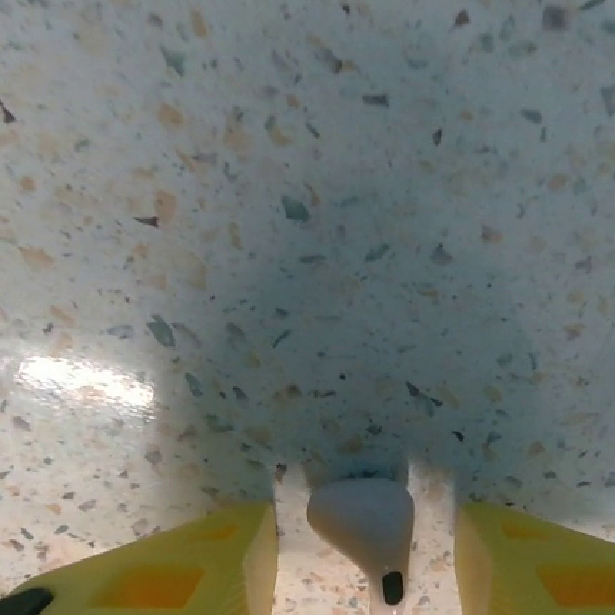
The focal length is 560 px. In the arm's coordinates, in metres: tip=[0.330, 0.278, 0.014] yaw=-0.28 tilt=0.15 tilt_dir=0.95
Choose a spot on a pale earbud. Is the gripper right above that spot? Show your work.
Pale earbud: pixel (362, 519)
Going straight down, the gripper lands at: (365, 529)
Offset right in the image ~ -0.001 m
Offset up in the image ~ 0.006 m
Image right, in the arm's axes = (cos(yaw), sin(yaw)) = (cos(-0.28), sin(-0.28)) = (0.961, -0.276)
Image up, in the arm's axes = (-sin(yaw), cos(yaw)) = (0.276, 0.961)
Move = offset right * image right + offset up * image up = -0.001 * (0.961, -0.276) + 0.006 * (0.276, 0.961) = (0.001, 0.006) m
New position = tip + move = (0.330, 0.278) + (0.001, 0.006) = (0.331, 0.284) m
Length of the move = sqrt(0.001**2 + 0.006**2) = 0.006 m
Lined up (within 0.02 m)? 0.006 < 0.02, so yes
